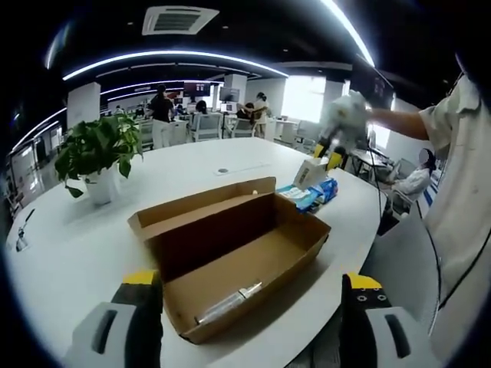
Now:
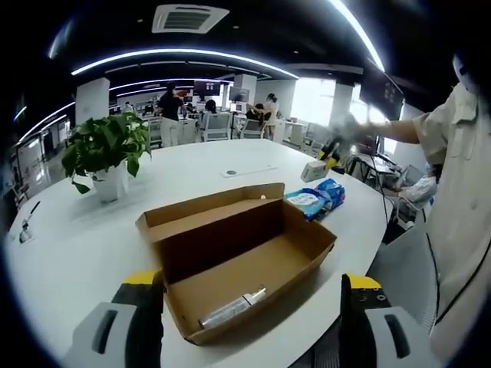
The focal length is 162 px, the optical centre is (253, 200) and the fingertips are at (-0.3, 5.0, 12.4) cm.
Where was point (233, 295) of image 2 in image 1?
[228, 290]
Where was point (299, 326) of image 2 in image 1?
[298, 320]
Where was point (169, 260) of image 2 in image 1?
[163, 258]
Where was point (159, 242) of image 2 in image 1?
[151, 240]
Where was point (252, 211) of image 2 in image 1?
[244, 205]
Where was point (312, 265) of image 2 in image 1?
[308, 256]
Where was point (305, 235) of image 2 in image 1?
[299, 228]
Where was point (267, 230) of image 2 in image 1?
[260, 224]
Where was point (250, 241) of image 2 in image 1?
[244, 236]
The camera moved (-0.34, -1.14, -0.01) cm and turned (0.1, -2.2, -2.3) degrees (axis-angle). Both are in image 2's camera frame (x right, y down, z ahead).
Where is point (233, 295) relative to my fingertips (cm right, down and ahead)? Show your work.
In image 1: (228, 290)
Lens distortion: too large to triangulate
Estimated depth: about 24.3 cm
Right of the camera: about -3.5 cm
Down from the camera: about 16.5 cm
From the fingertips = (right, down, depth) - fingertips = (-3.5, 16.5, 24.3) - (-0.3, 5.0, 12.4) = (-3.2, 11.5, 11.9) cm
Between the fingers? no
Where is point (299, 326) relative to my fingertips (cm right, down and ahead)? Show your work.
In image 1: (298, 320)
Lens distortion: too large to triangulate
Estimated depth: about 20.0 cm
Right of the camera: about 7.7 cm
Down from the camera: about 21.1 cm
From the fingertips = (right, down, depth) - fingertips = (7.7, 21.1, 20.0) - (-0.3, 5.0, 12.4) = (8.0, 16.1, 7.6) cm
Between the fingers? no
